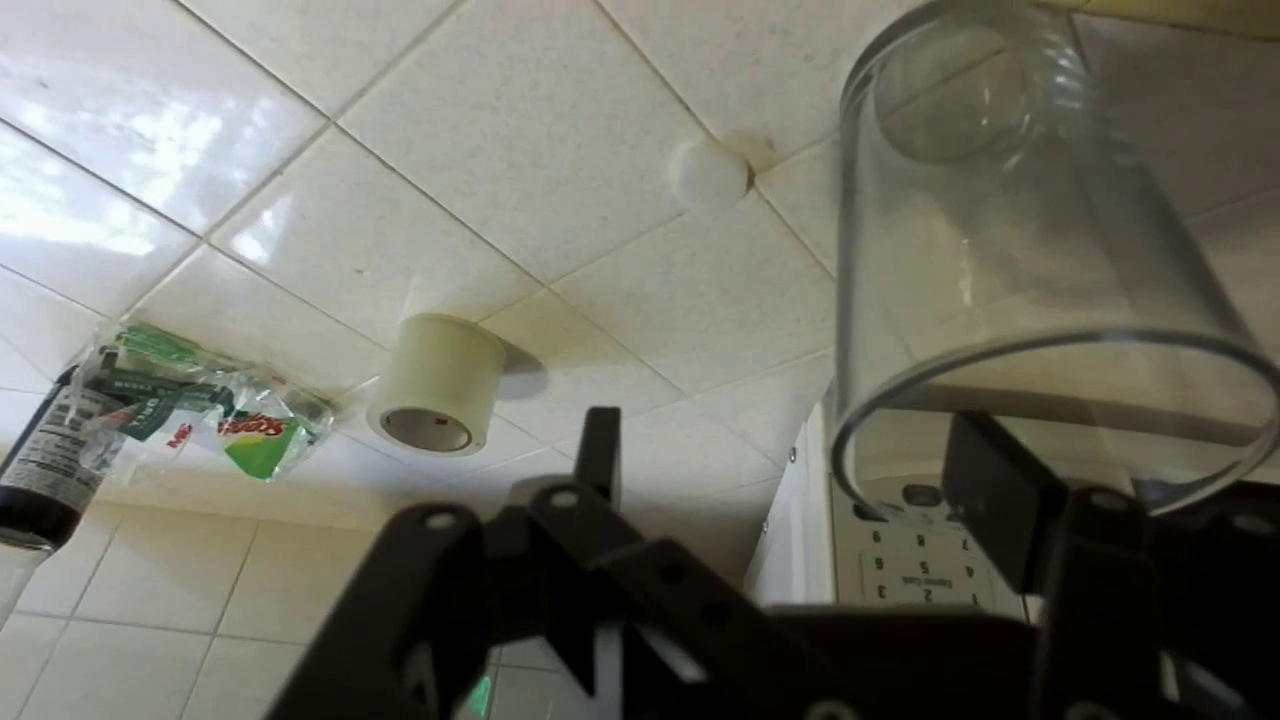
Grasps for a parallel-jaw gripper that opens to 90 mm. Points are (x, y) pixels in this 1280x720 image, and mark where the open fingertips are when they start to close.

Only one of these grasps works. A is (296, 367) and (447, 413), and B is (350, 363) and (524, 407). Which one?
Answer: B

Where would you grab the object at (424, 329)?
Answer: [[361, 359], [517, 400]]

